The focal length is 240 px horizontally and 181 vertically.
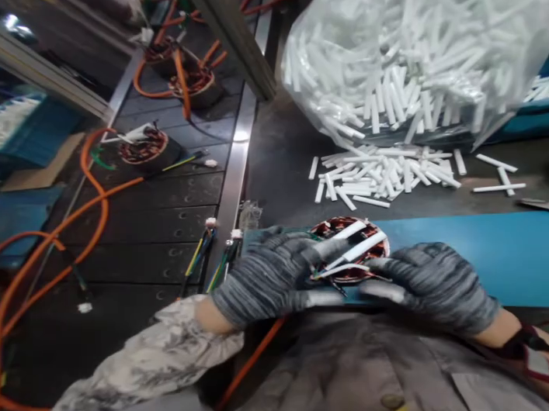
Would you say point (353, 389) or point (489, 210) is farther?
point (489, 210)

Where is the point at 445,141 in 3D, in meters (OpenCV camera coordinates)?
(0.268, -0.133, 0.361)

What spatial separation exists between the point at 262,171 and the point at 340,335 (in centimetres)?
40.6

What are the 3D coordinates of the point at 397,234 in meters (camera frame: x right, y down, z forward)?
(0.181, 0.055, 0.331)

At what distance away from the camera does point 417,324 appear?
332mm

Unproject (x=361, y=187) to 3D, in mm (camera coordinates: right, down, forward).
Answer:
(143, -39, 390)

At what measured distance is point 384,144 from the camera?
35.9cm

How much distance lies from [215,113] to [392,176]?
19.77 inches

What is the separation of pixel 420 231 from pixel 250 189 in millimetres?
325

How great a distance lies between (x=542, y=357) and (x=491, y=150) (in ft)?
1.216

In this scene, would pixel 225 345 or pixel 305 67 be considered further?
pixel 305 67

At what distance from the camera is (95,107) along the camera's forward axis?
85.1cm

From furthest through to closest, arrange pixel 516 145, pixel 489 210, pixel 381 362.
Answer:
pixel 516 145, pixel 489 210, pixel 381 362

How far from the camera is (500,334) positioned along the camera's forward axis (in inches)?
7.15

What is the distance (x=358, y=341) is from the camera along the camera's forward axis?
0.298 m

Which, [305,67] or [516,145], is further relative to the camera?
[516,145]

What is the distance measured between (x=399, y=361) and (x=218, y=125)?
0.690 m

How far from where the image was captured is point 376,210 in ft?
1.205

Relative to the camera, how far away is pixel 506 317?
187 millimetres

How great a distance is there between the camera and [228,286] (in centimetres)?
24.9

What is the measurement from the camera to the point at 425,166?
35.7 cm

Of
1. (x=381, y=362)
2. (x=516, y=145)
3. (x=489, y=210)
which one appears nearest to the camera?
(x=381, y=362)

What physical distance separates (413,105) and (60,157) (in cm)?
92.0
